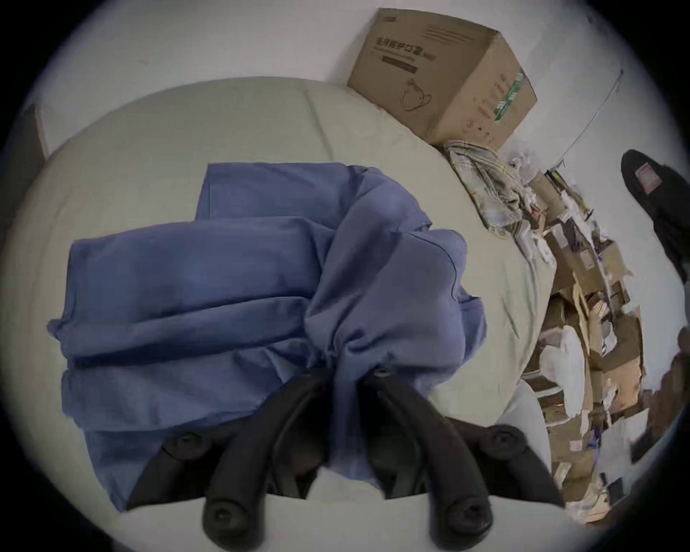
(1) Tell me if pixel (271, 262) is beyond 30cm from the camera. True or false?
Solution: false
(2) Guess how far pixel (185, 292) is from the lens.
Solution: I'd say 12cm.
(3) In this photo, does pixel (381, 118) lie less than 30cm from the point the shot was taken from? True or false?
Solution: false
